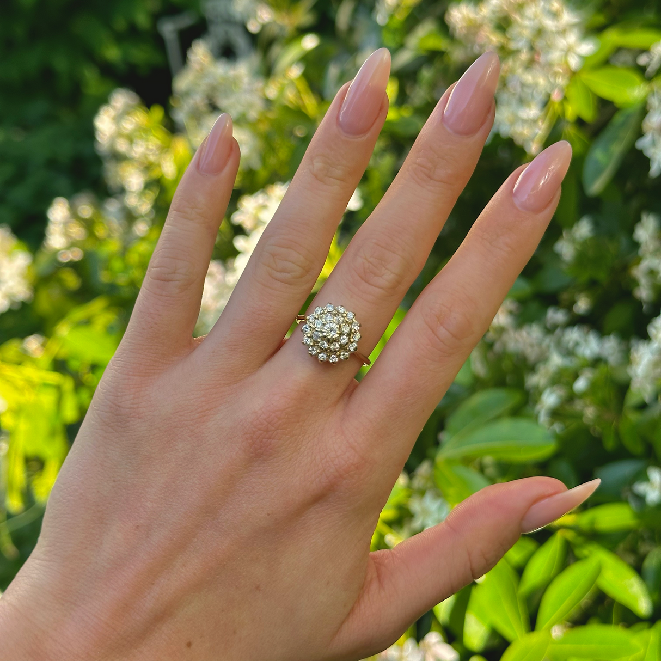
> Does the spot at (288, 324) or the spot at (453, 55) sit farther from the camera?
spot at (453, 55)
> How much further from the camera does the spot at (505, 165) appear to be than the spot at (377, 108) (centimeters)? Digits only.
7.9
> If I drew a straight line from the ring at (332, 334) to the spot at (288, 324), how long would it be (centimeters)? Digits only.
1.5
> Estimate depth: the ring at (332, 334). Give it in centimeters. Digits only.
19.8
